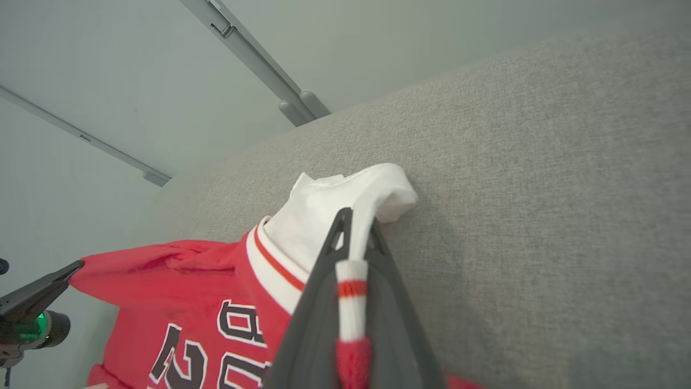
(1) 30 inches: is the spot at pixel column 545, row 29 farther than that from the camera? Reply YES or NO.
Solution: NO
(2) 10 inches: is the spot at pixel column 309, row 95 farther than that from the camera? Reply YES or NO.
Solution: YES
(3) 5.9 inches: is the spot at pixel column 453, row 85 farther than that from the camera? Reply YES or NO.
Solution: YES
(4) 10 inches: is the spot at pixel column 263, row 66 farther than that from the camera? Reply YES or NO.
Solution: YES
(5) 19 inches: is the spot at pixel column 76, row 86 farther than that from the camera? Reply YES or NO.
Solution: YES
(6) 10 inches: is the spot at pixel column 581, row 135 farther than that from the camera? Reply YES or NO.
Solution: NO
